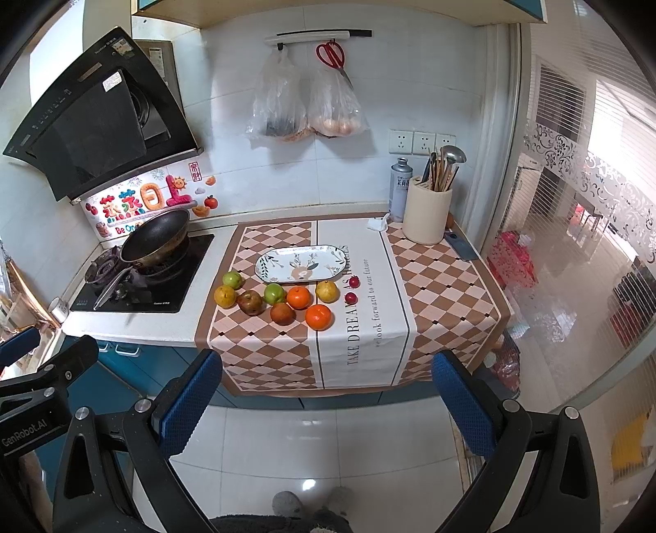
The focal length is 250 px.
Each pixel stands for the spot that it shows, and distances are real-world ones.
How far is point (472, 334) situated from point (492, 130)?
2.192 feet

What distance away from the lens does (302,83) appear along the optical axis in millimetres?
610

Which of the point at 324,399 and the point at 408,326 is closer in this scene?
the point at 408,326

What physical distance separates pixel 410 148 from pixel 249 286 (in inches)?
29.11

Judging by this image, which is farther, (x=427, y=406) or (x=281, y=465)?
(x=427, y=406)

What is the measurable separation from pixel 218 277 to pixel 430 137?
2.941 ft

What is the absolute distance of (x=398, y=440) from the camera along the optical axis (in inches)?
40.12

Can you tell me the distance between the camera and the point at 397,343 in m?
0.618

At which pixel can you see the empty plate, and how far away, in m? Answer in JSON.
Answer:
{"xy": [267, 263], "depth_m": 0.791}

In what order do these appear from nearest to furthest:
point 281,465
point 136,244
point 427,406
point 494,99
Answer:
point 494,99 < point 136,244 < point 281,465 < point 427,406

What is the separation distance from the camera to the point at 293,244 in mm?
870

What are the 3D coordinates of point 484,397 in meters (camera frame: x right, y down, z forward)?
(0.057, 0.042, 0.070)

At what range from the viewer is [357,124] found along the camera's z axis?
2.202 ft

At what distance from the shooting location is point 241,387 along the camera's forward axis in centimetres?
76.7

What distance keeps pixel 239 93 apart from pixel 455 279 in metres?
0.924

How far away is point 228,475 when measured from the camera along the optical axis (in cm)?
91.0

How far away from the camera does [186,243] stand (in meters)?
0.812

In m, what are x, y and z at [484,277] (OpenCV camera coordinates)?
(0.510, -0.005, 0.699)
